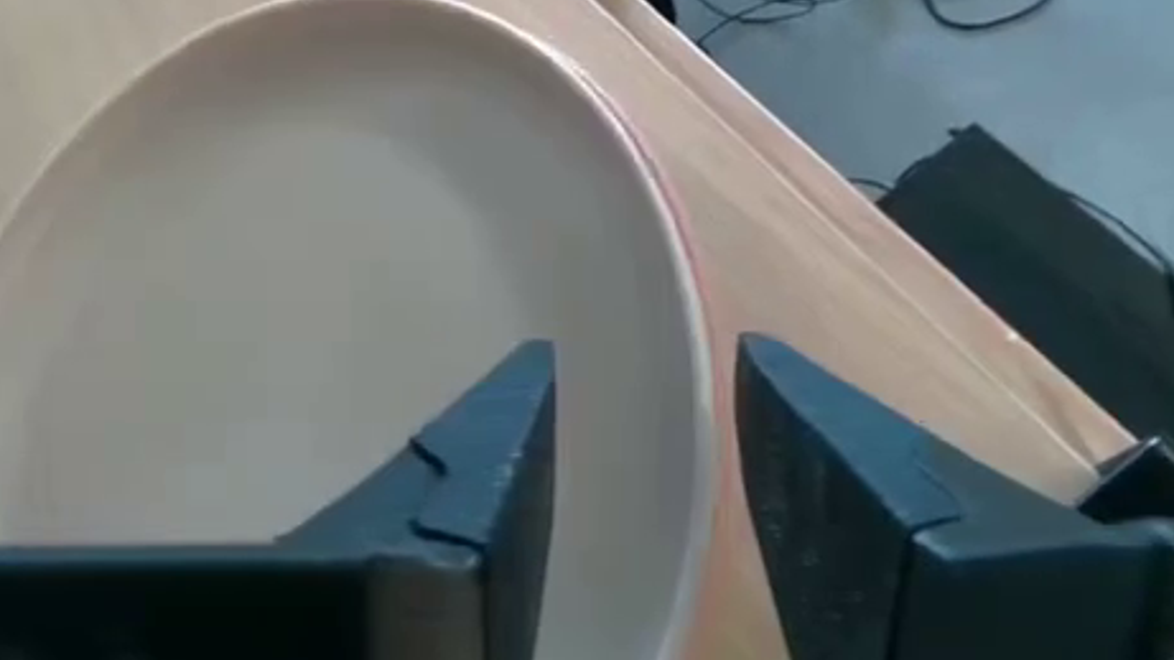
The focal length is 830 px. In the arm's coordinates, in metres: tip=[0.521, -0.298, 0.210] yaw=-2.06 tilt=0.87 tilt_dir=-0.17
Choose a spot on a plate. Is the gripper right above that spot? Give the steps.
Plate: pixel (352, 202)
Spot straight below the gripper: (682, 405)
Offset right in the picture: about -0.073 m
Offset up in the picture: about 0.052 m
Picture right, in the arm's axes = (cos(yaw), sin(yaw)) = (cos(-2.06), sin(-2.06)) = (-0.470, -0.883)
Picture up, in the arm's axes = (-sin(yaw), cos(yaw)) = (0.883, -0.470)
Move = offset right * picture right + offset up * picture up = -0.073 * (-0.470, -0.883) + 0.052 * (0.883, -0.470) = (0.080, 0.040) m
Target = tip + move = (0.521, -0.298) + (0.080, 0.040) = (0.601, -0.258) m
Distance to move = sqrt(0.080^2 + 0.040^2) = 0.089 m
Lined up (within 0.02 m)? 0.089 >= 0.02, so no
